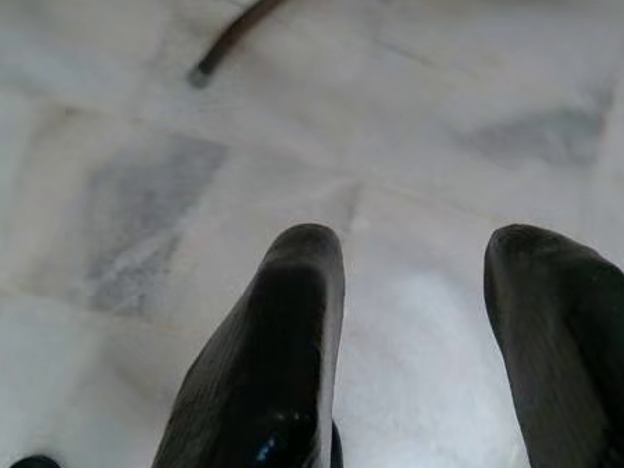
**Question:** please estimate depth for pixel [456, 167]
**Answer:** Roughly 74.8cm.

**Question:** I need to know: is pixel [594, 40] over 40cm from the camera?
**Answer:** Yes.

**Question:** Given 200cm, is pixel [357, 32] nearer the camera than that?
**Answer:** Yes.

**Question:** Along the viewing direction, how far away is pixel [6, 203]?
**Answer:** Roughly 77.8cm.

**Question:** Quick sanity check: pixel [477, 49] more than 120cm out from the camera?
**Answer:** No.

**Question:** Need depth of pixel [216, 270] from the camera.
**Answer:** Roughly 71.3cm.

